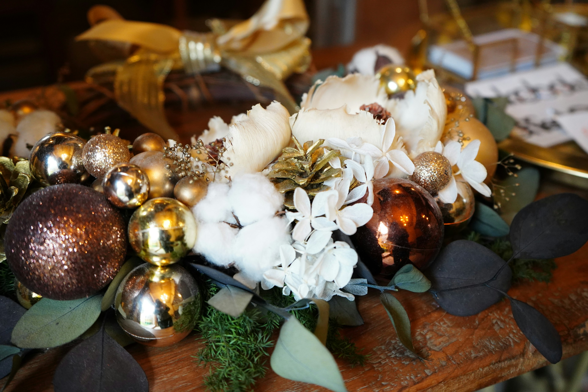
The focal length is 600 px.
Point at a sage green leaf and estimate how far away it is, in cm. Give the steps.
Pixel: (55, 322)
Edges: (12, 340), (100, 303)
Size in the image = sqrt((100 - 12)^2 + (340 - 303)^2) = 95 px
Physical size ≈ 4.7 cm
Distance = focal length * physical size / size in the image = 600 * 4.7 / 95 = 29.7 cm
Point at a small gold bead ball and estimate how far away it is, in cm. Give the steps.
Pixel: (162, 231)
Edges: (133, 248), (191, 213)
Size in the image = sqrt((191 - 133)^2 + (248 - 213)^2) = 68 px
Physical size ≈ 3.4 cm
Distance = focal length * physical size / size in the image = 600 * 3.4 / 68 = 30.0 cm
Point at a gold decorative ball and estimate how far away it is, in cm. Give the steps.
Pixel: (158, 304)
Edges: (116, 311), (202, 297)
Size in the image = sqrt((202 - 116)^2 + (311 - 297)^2) = 87 px
Physical size ≈ 4.3 cm
Distance = focal length * physical size / size in the image = 600 * 4.3 / 87 = 29.7 cm
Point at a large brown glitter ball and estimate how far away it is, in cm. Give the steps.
Pixel: (65, 241)
Edges: (6, 252), (125, 231)
Size in the image = sqrt((125 - 6)^2 + (252 - 231)^2) = 121 px
Physical size ≈ 5.8 cm
Distance = focal length * physical size / size in the image = 600 * 5.8 / 121 = 28.8 cm
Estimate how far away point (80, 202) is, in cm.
29.4
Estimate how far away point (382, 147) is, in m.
0.319
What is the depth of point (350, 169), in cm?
30.9
